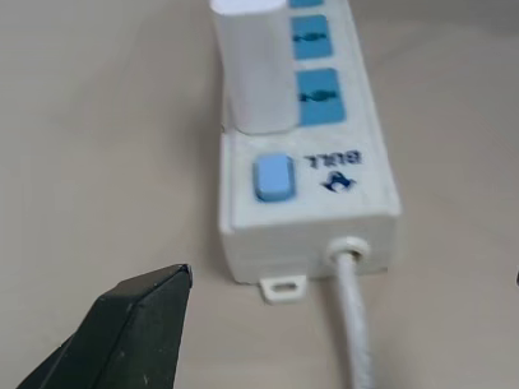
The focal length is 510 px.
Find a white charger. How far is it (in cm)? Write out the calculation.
Location: (253, 41)
Opposite edges: (218, 46), (291, 40)
Apparent span = √((291 − 218)² + (46 − 40)²) = 73 px
True span ≈ 2.3 cm
Depth = focal length × true span / apparent span = 510 × 2.3 / 73 = 16.1 cm
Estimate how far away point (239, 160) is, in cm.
17.5
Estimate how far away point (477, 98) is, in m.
0.24
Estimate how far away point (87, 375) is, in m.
0.06
